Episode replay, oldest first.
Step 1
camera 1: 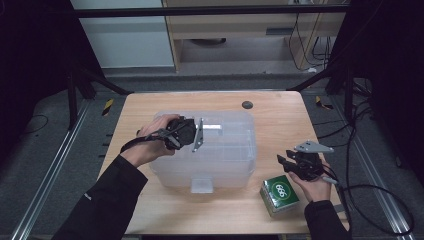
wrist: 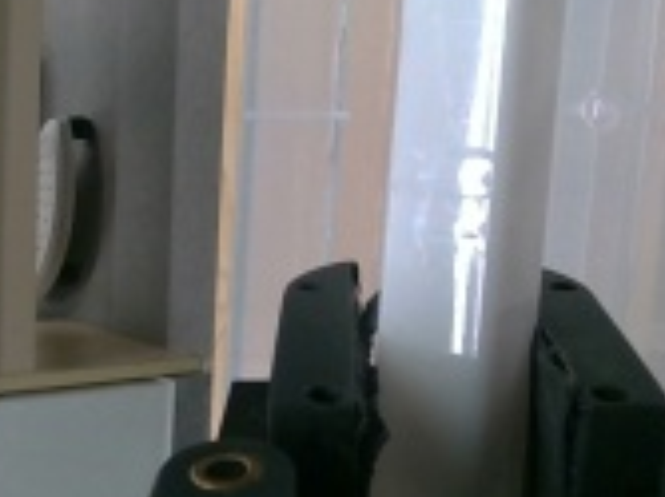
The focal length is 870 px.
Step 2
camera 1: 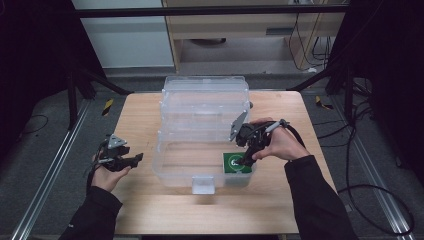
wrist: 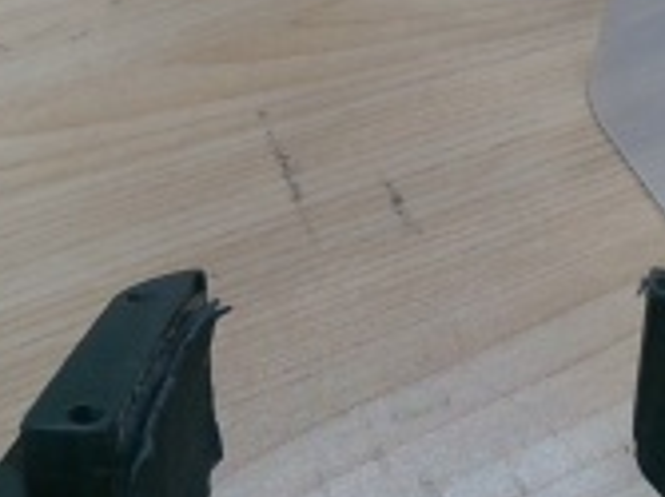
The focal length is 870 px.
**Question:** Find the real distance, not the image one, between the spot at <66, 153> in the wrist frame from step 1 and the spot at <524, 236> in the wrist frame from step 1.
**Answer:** Around 6.3 feet, point to point.

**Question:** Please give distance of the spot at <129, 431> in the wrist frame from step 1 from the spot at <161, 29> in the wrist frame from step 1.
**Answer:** They're about 2.6 feet apart.

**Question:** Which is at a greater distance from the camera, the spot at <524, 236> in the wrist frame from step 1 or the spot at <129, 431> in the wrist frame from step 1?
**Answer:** The more distant is the spot at <129, 431> in the wrist frame from step 1.

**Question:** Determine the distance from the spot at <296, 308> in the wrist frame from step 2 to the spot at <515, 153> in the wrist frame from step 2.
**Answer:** Best guess: 0.2 feet.

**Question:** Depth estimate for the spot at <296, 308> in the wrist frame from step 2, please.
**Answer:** The camera is 0.6 feet from the spot at <296, 308> in the wrist frame from step 2.

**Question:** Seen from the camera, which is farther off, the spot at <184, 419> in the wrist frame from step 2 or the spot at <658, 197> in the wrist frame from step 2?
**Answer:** It's the spot at <658, 197> in the wrist frame from step 2.

